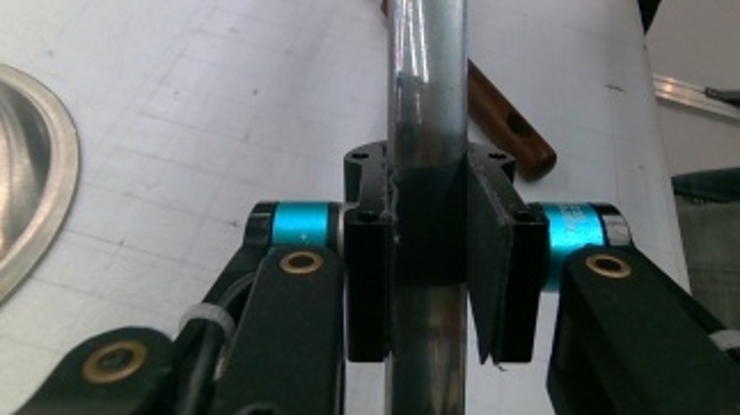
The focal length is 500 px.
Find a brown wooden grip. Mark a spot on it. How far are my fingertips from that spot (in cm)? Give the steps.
Where the fingertips would meet: pixel (418, 192), depth ≈ 11.4 cm
Brown wooden grip: pixel (512, 134), depth ≈ 21.7 cm
Ahead = object depth - fingertip depth = 21.7 - 11.4 = 10.3 cm
Right of the fingertips ≈ 5.0 cm
Down from the fingertips ≈ -1.9 cm
Straight-line distance = √(ahead² + right² + down²) = √(10.3² + 5.0² + (-1.9)²) = 11.6 cm
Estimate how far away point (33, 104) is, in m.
0.208
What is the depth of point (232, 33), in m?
0.254
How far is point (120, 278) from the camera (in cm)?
17.4
